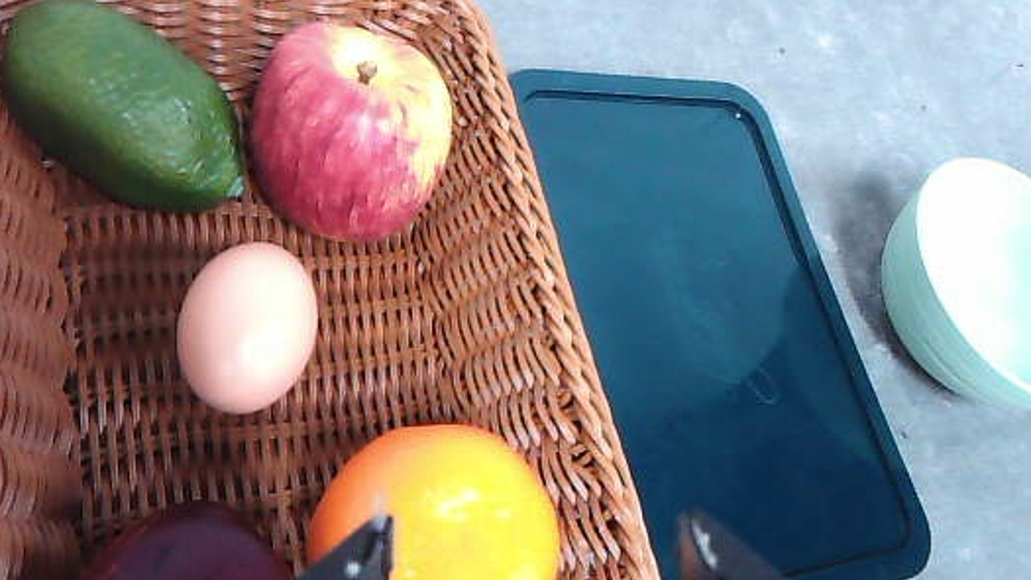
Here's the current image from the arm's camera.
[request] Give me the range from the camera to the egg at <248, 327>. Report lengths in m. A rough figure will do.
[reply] approximately 0.29 m
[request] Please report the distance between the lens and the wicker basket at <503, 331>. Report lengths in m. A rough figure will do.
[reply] approximately 0.34 m
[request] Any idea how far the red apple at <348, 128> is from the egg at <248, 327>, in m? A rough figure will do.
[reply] approximately 0.07 m
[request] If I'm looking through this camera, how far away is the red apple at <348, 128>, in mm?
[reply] approximately 300 mm
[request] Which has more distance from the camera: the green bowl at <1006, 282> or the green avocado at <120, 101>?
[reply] the green bowl
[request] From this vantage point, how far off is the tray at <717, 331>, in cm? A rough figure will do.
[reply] approximately 43 cm
